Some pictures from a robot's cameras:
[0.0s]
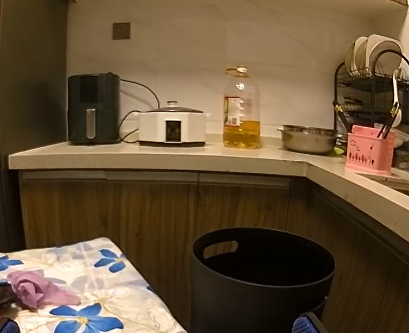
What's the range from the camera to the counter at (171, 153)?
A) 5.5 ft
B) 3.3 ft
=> B
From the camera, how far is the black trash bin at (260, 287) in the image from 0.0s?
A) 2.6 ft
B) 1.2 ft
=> B
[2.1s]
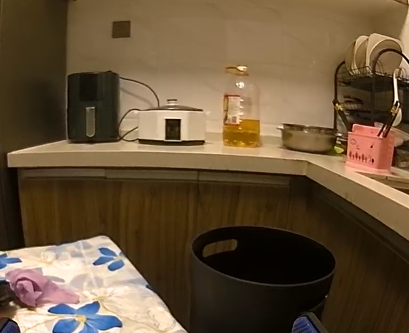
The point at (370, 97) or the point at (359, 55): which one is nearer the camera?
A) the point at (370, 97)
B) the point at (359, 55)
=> B
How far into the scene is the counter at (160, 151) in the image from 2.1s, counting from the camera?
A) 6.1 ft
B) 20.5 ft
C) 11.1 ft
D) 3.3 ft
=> D
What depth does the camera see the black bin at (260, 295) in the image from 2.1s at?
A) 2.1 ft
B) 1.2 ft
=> B
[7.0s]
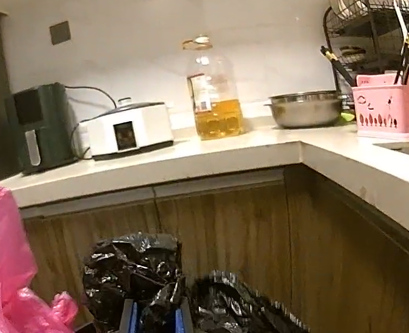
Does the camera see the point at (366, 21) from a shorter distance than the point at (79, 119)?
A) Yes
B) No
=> A
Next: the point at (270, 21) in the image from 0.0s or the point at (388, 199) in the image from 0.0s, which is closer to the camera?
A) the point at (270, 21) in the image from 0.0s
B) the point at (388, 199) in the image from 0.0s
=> B
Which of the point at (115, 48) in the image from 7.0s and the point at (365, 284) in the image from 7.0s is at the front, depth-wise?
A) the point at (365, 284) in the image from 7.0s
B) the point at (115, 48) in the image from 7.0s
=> A
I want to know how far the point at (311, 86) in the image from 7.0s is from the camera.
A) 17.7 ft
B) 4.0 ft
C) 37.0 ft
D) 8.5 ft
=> B
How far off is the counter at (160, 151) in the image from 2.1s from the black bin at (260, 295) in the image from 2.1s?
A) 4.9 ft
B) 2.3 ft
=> B
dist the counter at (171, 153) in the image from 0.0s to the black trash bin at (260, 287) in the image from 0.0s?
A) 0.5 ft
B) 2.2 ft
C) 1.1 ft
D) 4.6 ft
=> B
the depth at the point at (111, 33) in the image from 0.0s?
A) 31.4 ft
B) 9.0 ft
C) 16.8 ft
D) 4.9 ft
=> D
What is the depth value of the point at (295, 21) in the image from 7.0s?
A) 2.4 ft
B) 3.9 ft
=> B
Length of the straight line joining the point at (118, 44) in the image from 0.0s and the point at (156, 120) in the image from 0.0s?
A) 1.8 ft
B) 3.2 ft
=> A
